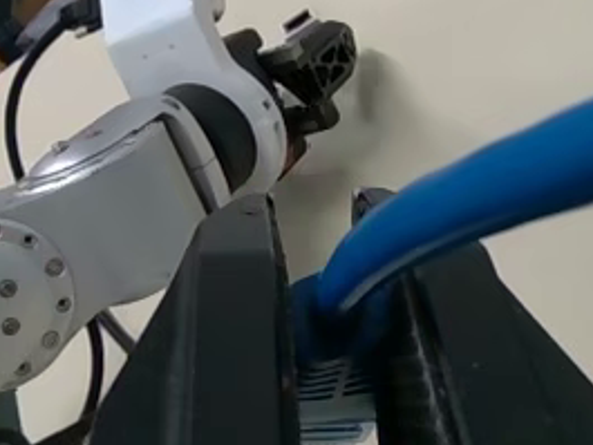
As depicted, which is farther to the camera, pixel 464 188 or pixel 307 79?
pixel 307 79

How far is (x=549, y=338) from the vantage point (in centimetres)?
7.2

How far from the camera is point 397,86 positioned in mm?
393

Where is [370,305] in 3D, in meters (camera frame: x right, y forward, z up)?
(0.006, 0.077, -0.007)

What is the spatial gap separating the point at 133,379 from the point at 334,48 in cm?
31.7

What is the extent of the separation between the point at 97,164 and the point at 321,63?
0.447ft

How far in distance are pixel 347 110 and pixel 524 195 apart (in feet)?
1.14

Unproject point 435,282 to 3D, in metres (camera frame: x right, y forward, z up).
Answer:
(0.011, 0.075, -0.005)

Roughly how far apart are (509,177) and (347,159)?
1.047 ft

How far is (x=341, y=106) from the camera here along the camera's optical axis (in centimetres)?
40.8

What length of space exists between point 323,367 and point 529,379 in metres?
0.02

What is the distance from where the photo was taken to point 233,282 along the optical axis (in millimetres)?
73

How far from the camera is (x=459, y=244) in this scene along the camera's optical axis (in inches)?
2.52

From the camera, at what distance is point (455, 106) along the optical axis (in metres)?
0.36

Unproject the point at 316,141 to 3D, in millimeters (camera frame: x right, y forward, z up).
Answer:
(9, 398, 36)

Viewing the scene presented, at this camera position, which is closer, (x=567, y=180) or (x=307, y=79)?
(x=567, y=180)

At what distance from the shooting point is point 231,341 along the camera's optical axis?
0.222 feet

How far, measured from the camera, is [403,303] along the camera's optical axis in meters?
0.07

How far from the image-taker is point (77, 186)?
25.6 cm

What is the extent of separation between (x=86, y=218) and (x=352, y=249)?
200mm
